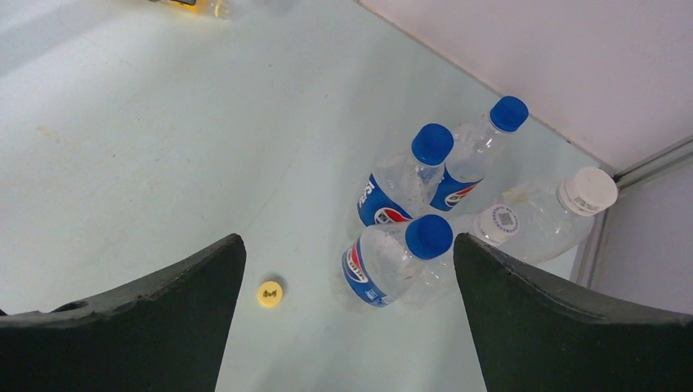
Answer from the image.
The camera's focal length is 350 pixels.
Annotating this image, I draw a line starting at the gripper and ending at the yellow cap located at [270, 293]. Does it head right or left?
left
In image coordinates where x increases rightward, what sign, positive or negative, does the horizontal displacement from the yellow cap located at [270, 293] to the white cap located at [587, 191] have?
positive
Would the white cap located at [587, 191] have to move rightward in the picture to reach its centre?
no
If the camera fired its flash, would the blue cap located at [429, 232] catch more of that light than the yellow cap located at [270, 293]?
yes
